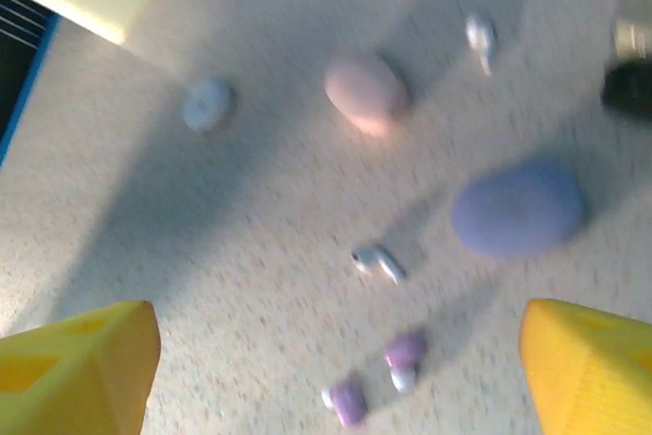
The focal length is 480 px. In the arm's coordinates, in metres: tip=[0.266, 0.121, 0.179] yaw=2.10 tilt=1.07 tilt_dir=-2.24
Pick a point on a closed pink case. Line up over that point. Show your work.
Closed pink case: pixel (366, 92)
Where the gripper would land: (541, 368)
Offset right in the picture: about -0.064 m
Offset up in the picture: about 0.157 m
Picture right, in the arm's axes = (cos(yaw), sin(yaw)) = (cos(2.10), sin(2.10)) = (-0.505, 0.863)
Picture up, in the arm's axes = (-sin(yaw), cos(yaw)) = (-0.863, -0.505)
Move = offset right * picture right + offset up * picture up = -0.064 * (-0.505, 0.863) + 0.157 * (-0.863, -0.505) = (-0.103, -0.135) m
Goal = tip + move = (0.266, 0.121) + (-0.103, -0.135) = (0.163, -0.014) m
Distance to move = sqrt((-0.103)^2 + (-0.135)^2) = 0.170 m
Lined up to begin with (within 0.02 m)? 0.170 >= 0.02, so no
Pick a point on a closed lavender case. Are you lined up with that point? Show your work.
Closed lavender case: pixel (519, 207)
Where the gripper would land: (541, 368)
Offset right in the picture: about 0.011 m, ignoring height (the point only appears left of the landing spot because of the viewpoint)
Offset up in the picture: about 0.066 m
Picture right, in the arm's axes = (cos(yaw), sin(yaw)) = (cos(2.10), sin(2.10)) = (-0.505, 0.863)
Picture up, in the arm's axes = (-sin(yaw), cos(yaw)) = (-0.863, -0.505)
Move = offset right * picture right + offset up * picture up = 0.011 * (-0.505, 0.863) + 0.066 * (-0.863, -0.505) = (-0.063, -0.024) m
Goal = tip + move = (0.266, 0.121) + (-0.063, -0.024) = (0.203, 0.097) m
Distance to move = sqrt((-0.063)^2 + (-0.024)^2) = 0.067 m
Lined up (within 0.02 m)? 0.067 >= 0.02, so no
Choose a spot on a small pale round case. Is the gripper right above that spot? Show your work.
Small pale round case: pixel (208, 103)
Where the gripper would land: (541, 368)
Offset right in the picture: about -0.217 m
Offset up in the picture: about 0.211 m
Picture right, in the arm's axes = (cos(yaw), sin(yaw)) = (cos(2.10), sin(2.10)) = (-0.505, 0.863)
Picture up, in the arm's axes = (-sin(yaw), cos(yaw)) = (-0.863, -0.505)
Move = offset right * picture right + offset up * picture up = -0.217 * (-0.505, 0.863) + 0.211 * (-0.863, -0.505) = (-0.073, -0.294) m
Goal = tip + move = (0.266, 0.121) + (-0.073, -0.294) = (0.193, -0.173) m
Distance to move = sqrt((-0.073)^2 + (-0.294)^2) = 0.303 m
Lined up (within 0.02 m)? 0.303 >= 0.02, so no
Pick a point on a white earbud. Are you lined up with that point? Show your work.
White earbud: pixel (376, 263)
Where the gripper would land: (541, 368)
Offset right in the picture: about -0.076 m
Offset up in the picture: about 0.058 m
Picture right, in the arm's axes = (cos(yaw), sin(yaw)) = (cos(2.10), sin(2.10)) = (-0.505, 0.863)
Picture up, in the arm's axes = (-sin(yaw), cos(yaw)) = (-0.863, -0.505)
Move = offset right * picture right + offset up * picture up = -0.076 * (-0.505, 0.863) + 0.058 * (-0.863, -0.505) = (-0.012, -0.095) m
Goal = tip + move = (0.266, 0.121) + (-0.012, -0.095) = (0.254, 0.026) m
Distance to move = sqrt((-0.012)^2 + (-0.095)^2) = 0.096 m
Lined up (within 0.02 m)? 0.096 >= 0.02, so no
